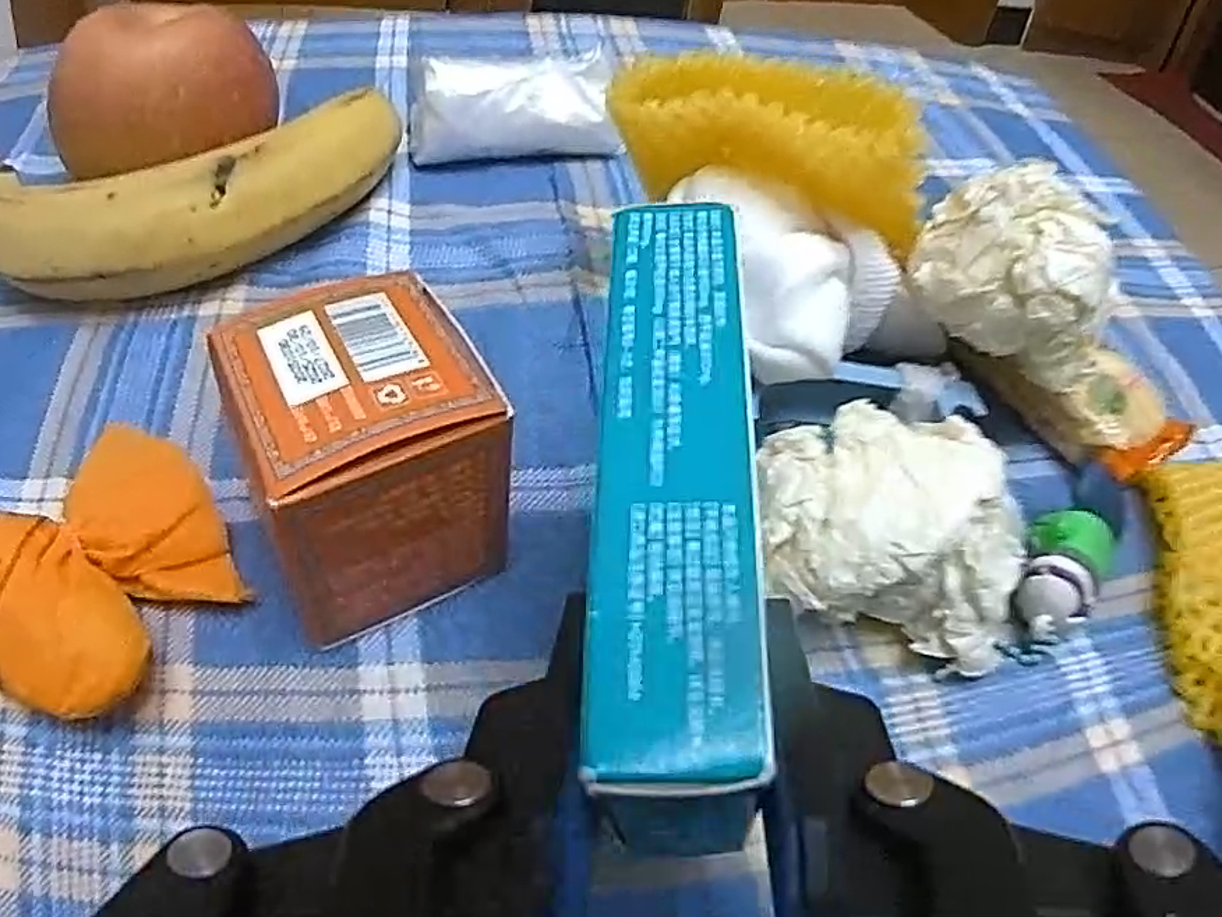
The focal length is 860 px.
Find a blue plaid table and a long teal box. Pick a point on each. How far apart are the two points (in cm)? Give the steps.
Blue plaid table: at (4, 806), depth: about 11.0 cm
Long teal box: at (677, 485), depth: about 9.9 cm
Difference across the image: about 14.5 cm
Depth difference = 11.0 - 9.9 = 1.1 cm
Distance = sqrt(difference across the image^2 + depth difference^2) = sqrt(14.5^2 + 1.1^2) = 14.5 cm
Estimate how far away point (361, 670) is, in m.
0.151
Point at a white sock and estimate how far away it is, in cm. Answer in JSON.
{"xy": [813, 289], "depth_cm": 19.3}
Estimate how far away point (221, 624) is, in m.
0.150
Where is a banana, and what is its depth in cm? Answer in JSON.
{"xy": [186, 219], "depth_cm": 19.0}
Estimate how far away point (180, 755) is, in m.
0.129
